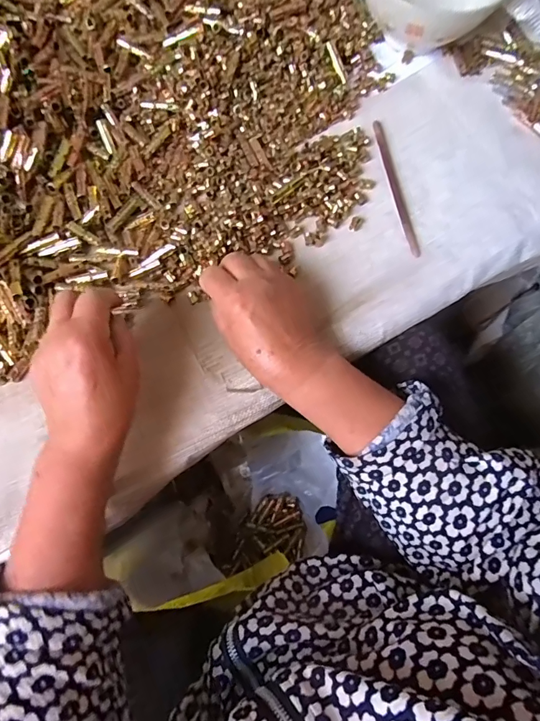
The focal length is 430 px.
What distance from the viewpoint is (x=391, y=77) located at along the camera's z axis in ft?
1.46

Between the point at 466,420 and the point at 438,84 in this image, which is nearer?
the point at 466,420

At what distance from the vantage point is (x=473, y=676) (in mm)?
231

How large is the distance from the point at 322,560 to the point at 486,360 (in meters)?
0.47

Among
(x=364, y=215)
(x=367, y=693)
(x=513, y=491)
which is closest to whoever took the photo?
(x=367, y=693)

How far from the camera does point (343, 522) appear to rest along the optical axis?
426mm

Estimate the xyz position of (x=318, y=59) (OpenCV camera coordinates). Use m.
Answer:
(0.049, -0.307, 0.435)

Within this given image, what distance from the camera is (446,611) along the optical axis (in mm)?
282

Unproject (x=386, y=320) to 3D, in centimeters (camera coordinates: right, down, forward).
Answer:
(10.3, -3.5, 37.5)

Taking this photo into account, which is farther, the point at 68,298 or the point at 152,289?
the point at 152,289

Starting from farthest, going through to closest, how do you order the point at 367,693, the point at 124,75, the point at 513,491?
the point at 124,75, the point at 513,491, the point at 367,693

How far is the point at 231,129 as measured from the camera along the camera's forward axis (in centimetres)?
42.9

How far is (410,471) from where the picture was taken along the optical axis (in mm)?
317

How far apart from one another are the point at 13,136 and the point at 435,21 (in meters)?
0.44

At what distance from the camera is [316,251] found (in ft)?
1.33

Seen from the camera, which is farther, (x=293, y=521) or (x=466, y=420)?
(x=293, y=521)

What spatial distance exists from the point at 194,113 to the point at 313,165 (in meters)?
0.13

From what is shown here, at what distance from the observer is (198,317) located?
0.39 m

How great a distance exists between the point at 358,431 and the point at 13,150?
1.349 ft

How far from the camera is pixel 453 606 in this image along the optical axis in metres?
0.28

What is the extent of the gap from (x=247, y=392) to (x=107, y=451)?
4.80 inches

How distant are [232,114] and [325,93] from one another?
0.320 ft

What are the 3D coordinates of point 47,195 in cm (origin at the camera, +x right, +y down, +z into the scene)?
(-20.7, -15.3, 39.7)
